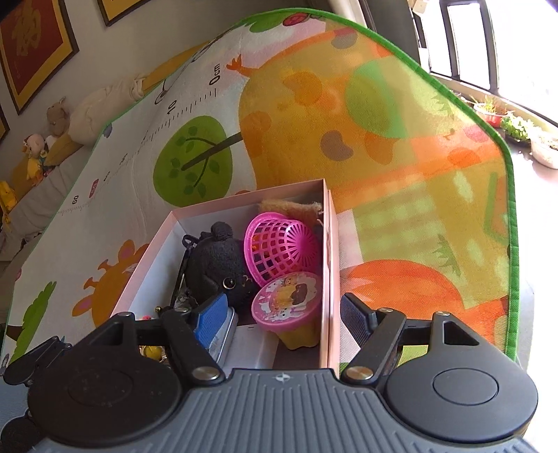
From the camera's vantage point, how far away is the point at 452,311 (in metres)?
0.19

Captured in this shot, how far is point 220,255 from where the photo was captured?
0.689 feet

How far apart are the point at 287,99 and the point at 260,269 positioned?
0.699ft

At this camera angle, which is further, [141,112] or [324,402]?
[141,112]

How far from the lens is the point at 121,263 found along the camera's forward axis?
1.282 feet

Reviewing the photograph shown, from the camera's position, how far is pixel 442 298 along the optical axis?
198 mm

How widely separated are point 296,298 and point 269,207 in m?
0.12

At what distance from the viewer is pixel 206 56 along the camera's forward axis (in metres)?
0.39

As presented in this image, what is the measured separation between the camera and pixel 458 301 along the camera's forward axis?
0.619 ft

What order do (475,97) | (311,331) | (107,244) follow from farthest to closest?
(475,97), (107,244), (311,331)

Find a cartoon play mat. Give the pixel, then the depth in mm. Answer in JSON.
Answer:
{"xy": [383, 139], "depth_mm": 275}

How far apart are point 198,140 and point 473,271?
37.6 cm

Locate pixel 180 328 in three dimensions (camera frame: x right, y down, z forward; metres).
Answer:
(-0.034, 0.032, 0.079)

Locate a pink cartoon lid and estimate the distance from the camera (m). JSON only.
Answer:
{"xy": [287, 299], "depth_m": 0.166}

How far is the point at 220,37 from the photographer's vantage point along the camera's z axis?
0.42 meters

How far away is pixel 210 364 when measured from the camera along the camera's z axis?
6.0 cm

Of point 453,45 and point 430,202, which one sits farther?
point 453,45

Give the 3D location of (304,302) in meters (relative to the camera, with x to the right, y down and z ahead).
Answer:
(0.014, 0.044, 0.165)

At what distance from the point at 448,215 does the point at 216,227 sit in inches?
9.49
